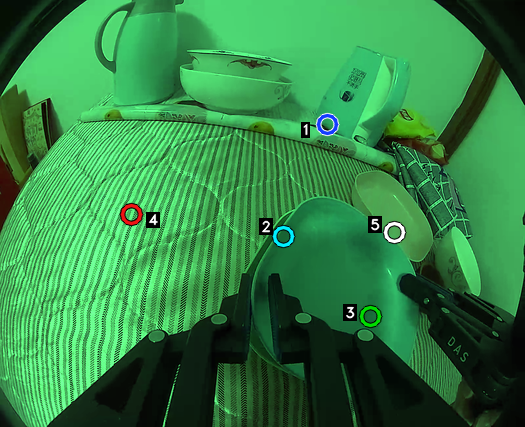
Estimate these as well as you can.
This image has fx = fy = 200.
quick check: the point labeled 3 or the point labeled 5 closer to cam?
The point labeled 3
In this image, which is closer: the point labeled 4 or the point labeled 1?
The point labeled 4
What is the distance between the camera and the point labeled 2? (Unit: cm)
14.4 cm
